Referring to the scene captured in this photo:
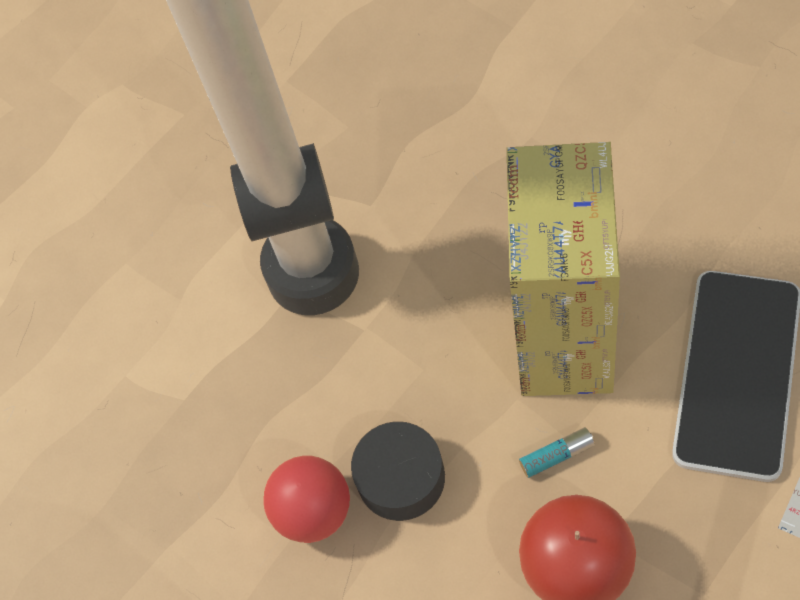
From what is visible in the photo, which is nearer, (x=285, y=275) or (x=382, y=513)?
(x=382, y=513)

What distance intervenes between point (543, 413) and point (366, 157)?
0.820 feet

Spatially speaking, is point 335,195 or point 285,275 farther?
point 335,195

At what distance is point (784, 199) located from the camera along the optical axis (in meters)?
0.98

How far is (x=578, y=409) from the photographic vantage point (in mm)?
927

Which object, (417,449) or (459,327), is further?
(459,327)

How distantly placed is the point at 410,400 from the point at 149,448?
0.611ft

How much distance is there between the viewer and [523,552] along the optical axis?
0.84m

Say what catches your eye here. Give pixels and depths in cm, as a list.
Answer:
- battery (556,452): 90.0 cm
- cap (398,470): 89.3 cm

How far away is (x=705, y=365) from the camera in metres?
0.92

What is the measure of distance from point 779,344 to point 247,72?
0.42m

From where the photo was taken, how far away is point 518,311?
2.681ft

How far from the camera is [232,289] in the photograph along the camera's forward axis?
3.284 ft

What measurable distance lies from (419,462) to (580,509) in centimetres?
11.8

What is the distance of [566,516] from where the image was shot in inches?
32.59

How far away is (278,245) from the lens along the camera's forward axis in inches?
36.29

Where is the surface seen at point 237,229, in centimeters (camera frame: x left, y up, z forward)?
(12.3, 5.3, 102.4)

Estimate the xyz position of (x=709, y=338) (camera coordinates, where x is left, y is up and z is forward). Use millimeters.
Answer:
(-212, -26, 930)
